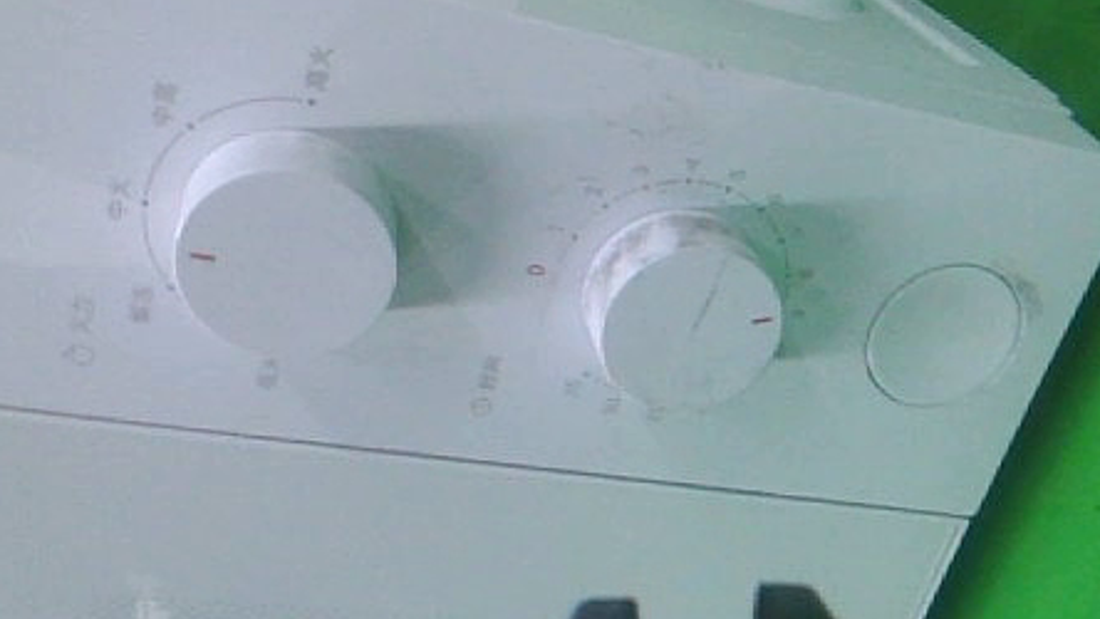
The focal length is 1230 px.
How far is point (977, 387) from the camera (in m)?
0.276
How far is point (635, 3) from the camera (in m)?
0.250
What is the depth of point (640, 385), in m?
0.240
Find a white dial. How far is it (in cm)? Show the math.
Pixel: (288, 219)
Endpoints: (286, 132), (286, 352)
Span in the image = 352 - 132 = 220 px
Actual span ~ 3.9 cm
Distance = focal length * actual span / span in the image = 1230 * 3.9 / 220 = 21.8 cm
